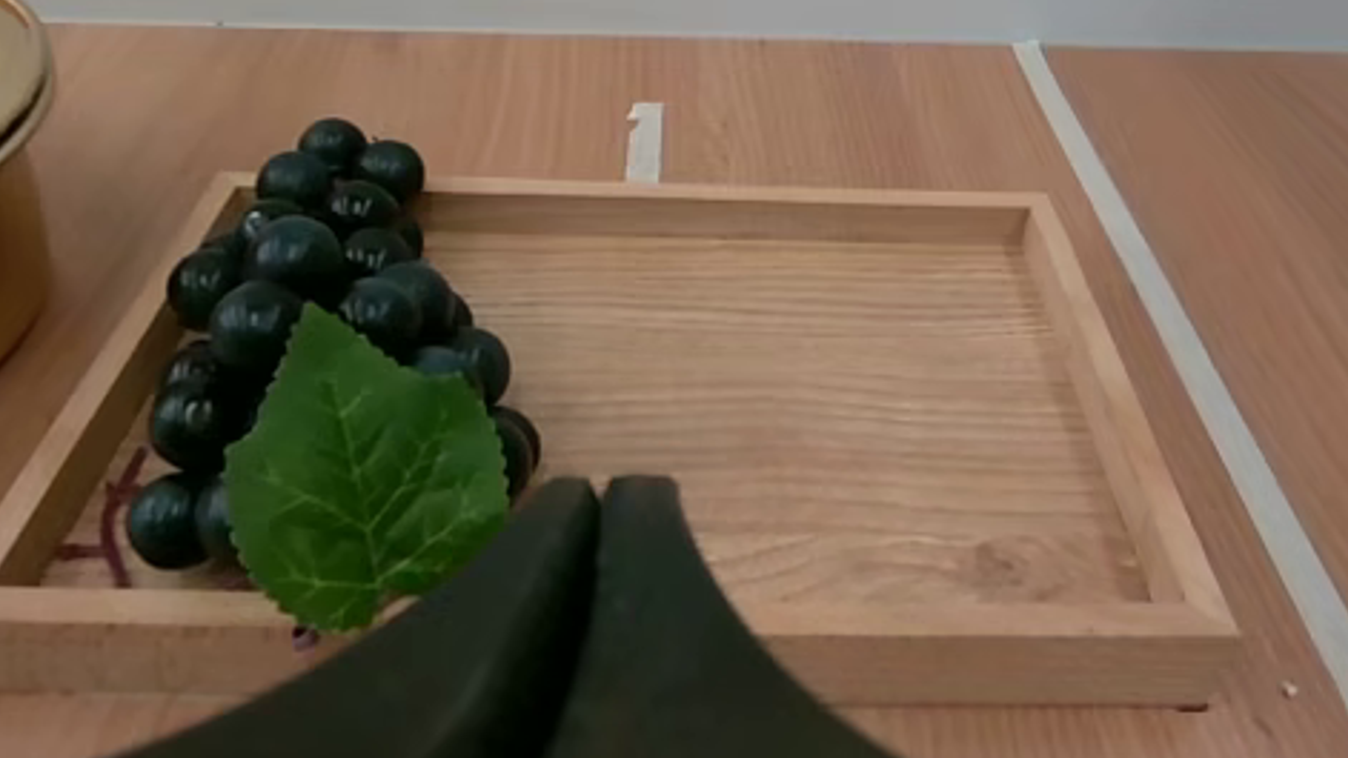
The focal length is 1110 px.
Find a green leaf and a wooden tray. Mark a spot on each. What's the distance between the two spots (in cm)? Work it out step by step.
Green leaf: at (367, 470), depth ~ 21.9 cm
Wooden tray: at (877, 381), depth ~ 30.3 cm
Difference across the image ~ 11.2 cm
Depth difference = 30.3 - 21.9 = 8.4 cm
Total distance = sqrt(difference across the image**2 + depth difference**2) = sqrt(11.2**2 + 8.4**2) = 14.0 cm
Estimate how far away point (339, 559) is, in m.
0.212
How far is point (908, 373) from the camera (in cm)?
30.6
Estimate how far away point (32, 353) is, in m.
0.311
